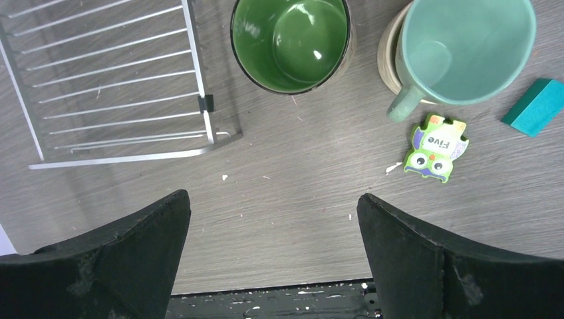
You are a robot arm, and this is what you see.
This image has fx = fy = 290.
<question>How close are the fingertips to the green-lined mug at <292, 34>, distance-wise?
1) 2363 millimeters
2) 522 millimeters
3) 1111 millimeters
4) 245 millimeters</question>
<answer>4)</answer>
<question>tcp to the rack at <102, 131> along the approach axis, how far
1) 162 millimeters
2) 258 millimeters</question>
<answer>2)</answer>
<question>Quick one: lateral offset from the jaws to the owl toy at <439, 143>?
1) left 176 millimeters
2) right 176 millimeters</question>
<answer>2)</answer>
